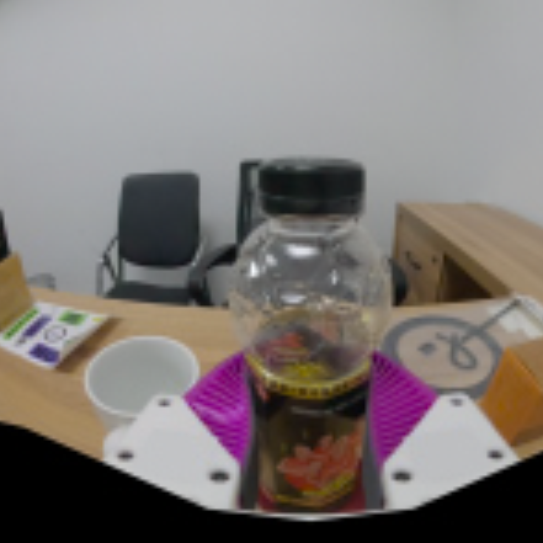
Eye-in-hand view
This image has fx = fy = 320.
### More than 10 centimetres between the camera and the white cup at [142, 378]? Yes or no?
Yes.

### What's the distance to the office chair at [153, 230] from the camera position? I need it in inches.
50.7 inches, roughly.

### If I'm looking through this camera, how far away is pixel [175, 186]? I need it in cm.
The camera is 126.3 centimetres from pixel [175, 186].

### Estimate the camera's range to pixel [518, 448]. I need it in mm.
The depth is 188 millimetres.

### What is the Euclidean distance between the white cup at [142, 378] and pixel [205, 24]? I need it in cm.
Estimated: 157.1 centimetres.

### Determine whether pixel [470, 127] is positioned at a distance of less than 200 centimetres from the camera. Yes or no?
Yes.

